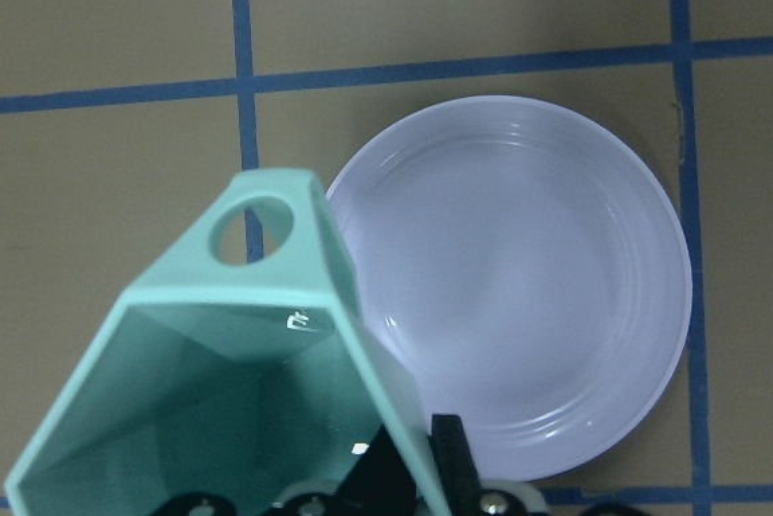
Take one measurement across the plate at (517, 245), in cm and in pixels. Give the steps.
True size: about 19.7 cm
Edges: (417, 112), (630, 429)
Apparent size = sqrt((630 - 417)^2 + (429 - 112)^2) = 382 px
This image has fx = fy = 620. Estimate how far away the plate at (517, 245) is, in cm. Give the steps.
Distance from the camera = focal length * true size / apparent size = 620 * 19.7 / 382 = 32.0 cm
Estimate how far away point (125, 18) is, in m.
0.363
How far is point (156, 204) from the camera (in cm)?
36.6
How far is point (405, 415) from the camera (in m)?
0.139
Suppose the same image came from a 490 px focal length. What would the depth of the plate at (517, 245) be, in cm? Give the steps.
Distance from the camera = focal length * true size / apparent size = 490 * 19.7 / 382 = 25.3 cm
